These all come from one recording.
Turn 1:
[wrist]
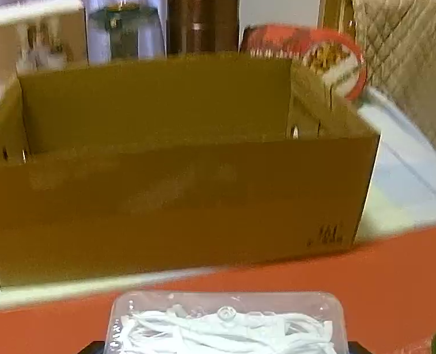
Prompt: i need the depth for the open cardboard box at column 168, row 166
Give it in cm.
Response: Around 30.5 cm.

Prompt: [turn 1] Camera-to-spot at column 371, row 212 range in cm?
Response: Close to 45.1 cm.

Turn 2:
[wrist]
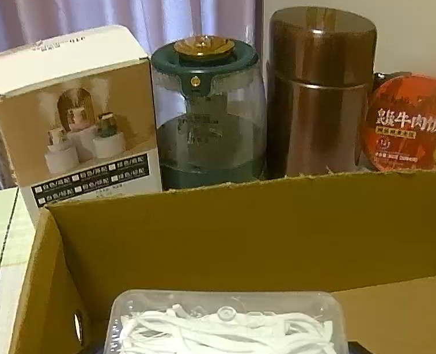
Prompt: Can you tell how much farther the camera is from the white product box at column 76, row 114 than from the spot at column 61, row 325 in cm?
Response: The white product box at column 76, row 114 is 8.8 cm farther back.

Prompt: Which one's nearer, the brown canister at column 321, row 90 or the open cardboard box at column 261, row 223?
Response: The open cardboard box is closer to the camera.

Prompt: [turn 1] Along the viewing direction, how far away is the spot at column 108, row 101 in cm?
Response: Around 48.3 cm.

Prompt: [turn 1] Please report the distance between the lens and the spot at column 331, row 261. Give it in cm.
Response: It's about 38.7 cm away.

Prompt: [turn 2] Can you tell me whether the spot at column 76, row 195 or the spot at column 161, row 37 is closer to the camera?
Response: The spot at column 76, row 195 is the nearer one.

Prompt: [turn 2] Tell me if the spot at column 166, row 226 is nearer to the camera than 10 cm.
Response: no

